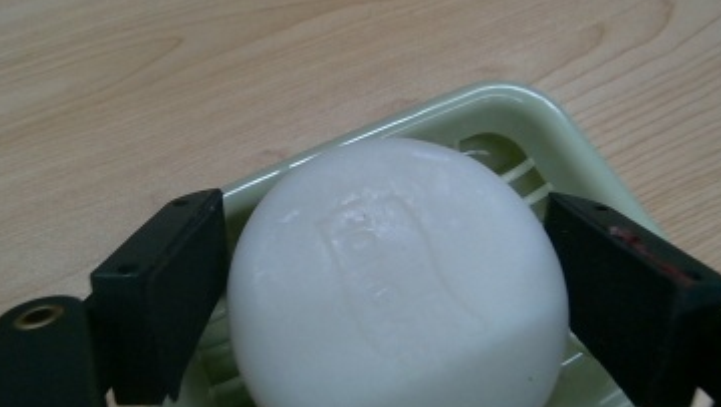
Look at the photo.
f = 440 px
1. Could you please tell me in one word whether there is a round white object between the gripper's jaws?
Yes
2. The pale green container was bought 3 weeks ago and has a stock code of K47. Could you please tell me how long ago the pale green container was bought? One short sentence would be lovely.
The pale green container was bought 3 weeks ago.
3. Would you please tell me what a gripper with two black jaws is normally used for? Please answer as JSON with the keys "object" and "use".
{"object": "gripper", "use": "grasping and holding objects"}
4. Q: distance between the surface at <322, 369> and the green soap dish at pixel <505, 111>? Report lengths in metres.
The direct distance between the surface at <322, 369> and the green soap dish at pixel <505, 111> works out to 0.089 metres.
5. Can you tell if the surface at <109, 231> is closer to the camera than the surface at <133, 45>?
Yes.
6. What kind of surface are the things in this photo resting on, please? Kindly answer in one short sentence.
They are resting on a light surface with a wood-grain pattern.
